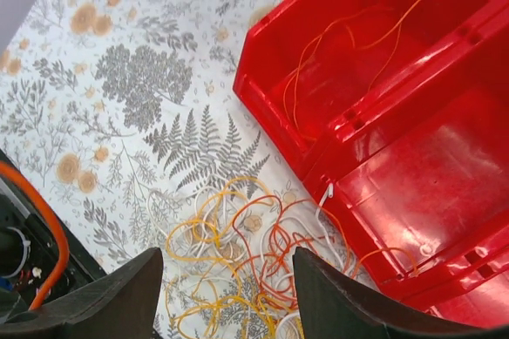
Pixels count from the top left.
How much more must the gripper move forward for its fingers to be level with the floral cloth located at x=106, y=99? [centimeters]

approx. 31.4 centimeters

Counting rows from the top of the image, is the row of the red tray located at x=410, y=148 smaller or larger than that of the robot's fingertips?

smaller

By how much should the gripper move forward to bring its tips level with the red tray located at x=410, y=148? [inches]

approx. 6.0 inches

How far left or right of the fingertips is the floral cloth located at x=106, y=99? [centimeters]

16.0 centimeters to the left

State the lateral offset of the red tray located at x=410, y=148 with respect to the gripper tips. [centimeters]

15.8 centimeters to the right

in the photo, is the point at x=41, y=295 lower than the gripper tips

yes

